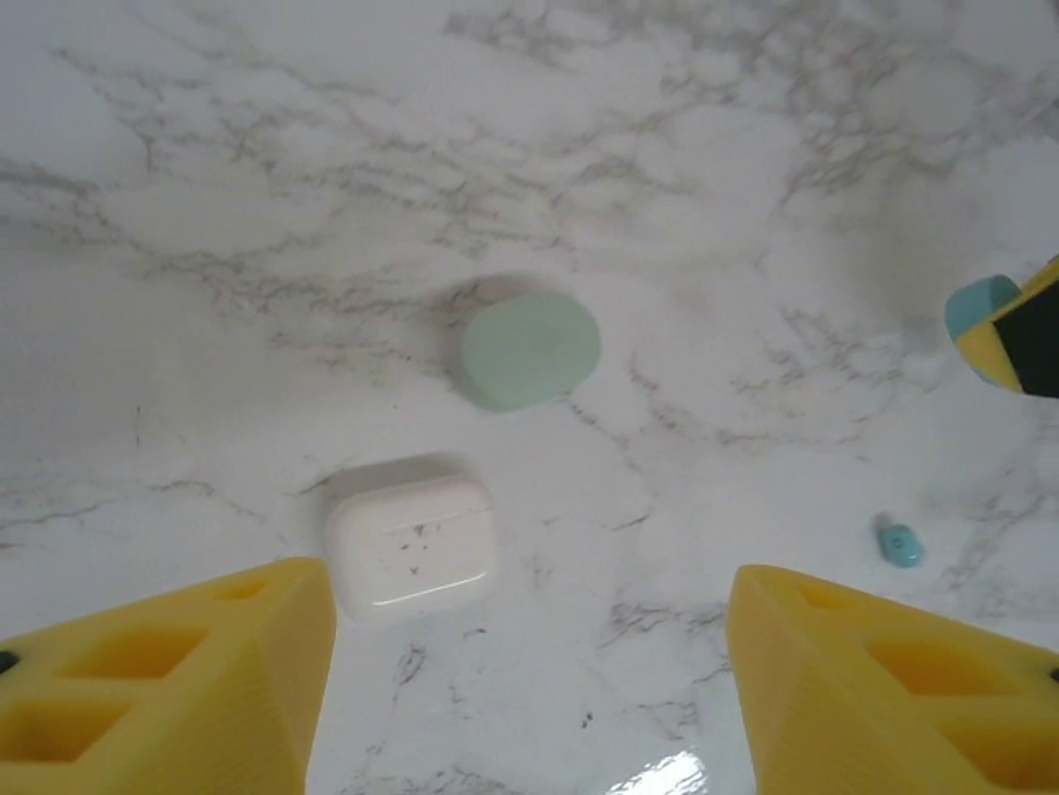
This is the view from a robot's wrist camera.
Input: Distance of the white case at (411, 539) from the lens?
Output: 21.9 centimeters from the camera.
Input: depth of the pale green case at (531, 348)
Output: About 24.8 centimeters.
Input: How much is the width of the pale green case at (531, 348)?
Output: Just about 4.2 centimeters.
